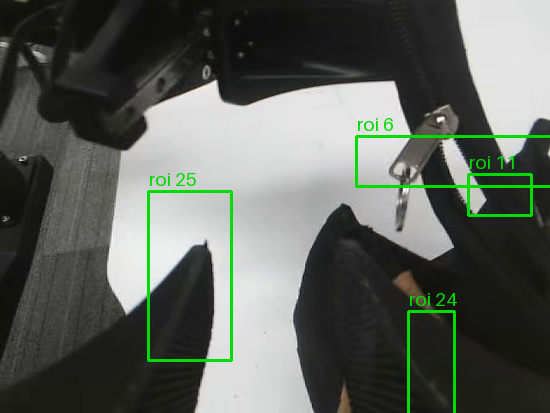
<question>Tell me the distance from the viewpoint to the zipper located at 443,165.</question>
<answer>about 0.134 meters</answer>
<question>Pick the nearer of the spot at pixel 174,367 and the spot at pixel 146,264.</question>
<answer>the spot at pixel 174,367</answer>
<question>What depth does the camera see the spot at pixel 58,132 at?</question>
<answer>about 1.466 meters</answer>
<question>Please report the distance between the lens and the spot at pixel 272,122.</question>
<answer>about 0.427 meters</answer>
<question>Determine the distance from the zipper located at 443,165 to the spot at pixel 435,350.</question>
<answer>about 0.077 meters</answer>
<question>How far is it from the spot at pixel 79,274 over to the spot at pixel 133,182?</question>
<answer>about 0.839 meters</answer>
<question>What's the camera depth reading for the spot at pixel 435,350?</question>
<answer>about 0.070 meters</answer>
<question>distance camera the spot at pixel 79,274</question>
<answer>about 1.122 meters</answer>
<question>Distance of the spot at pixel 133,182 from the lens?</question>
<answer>about 0.412 meters</answer>
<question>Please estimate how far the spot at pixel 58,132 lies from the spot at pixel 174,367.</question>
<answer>about 1.587 meters</answer>
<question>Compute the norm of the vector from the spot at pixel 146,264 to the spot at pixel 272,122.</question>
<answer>about 0.183 meters</answer>
